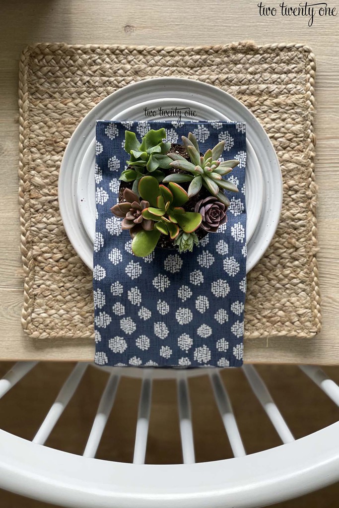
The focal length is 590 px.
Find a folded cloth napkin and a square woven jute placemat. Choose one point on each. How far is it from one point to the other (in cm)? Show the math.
Folded cloth napkin: at (168, 279), depth ~ 72.4 cm
Square woven jute placemat: at (114, 69), depth ~ 73.9 cm
Difference across the image ~ 27.0 cm
Depth difference = 73.9 - 72.4 = 1.5 cm
Straight-line distance = sqrt(difference across the image**2 + depth difference**2) = sqrt(27.0**2 + 1.5**2) = 27.0 cm
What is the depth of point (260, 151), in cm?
72.3
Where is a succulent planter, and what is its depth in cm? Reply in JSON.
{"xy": [171, 192], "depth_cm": 64.2}
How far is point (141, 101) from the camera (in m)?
0.725
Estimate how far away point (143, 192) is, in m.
0.644
